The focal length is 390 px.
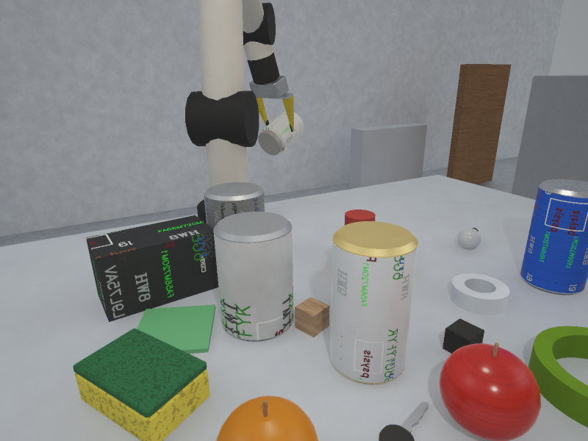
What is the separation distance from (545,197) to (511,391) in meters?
0.27

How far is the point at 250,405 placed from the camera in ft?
0.76

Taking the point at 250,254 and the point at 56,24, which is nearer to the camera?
the point at 250,254

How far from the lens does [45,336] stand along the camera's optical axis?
0.39 m

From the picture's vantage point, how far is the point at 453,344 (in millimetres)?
348

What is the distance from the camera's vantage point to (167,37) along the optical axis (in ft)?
8.27

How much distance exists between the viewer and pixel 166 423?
0.27m

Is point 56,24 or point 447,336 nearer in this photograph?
point 447,336

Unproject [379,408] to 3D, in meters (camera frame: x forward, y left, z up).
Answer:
(0.296, -0.065, -0.144)

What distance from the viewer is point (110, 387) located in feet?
0.90

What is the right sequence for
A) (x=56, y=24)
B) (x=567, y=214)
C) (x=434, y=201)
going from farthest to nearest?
(x=56, y=24)
(x=434, y=201)
(x=567, y=214)

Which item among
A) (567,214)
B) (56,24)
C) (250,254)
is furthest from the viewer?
(56,24)

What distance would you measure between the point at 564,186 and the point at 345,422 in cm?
35.1

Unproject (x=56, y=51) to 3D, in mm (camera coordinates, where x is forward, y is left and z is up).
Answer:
(2276, 1397, 995)

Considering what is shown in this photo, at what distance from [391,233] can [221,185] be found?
26.2cm

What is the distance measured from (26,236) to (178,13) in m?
1.71

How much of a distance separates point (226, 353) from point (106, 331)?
0.13 meters

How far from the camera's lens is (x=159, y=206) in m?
2.83

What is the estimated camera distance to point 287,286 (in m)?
0.37

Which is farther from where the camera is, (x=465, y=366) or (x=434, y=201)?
(x=434, y=201)

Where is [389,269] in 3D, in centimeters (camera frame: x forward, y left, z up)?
(27.9, -6.9, -3.5)

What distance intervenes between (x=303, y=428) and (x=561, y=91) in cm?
168.8

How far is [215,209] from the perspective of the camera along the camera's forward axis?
45.6 cm
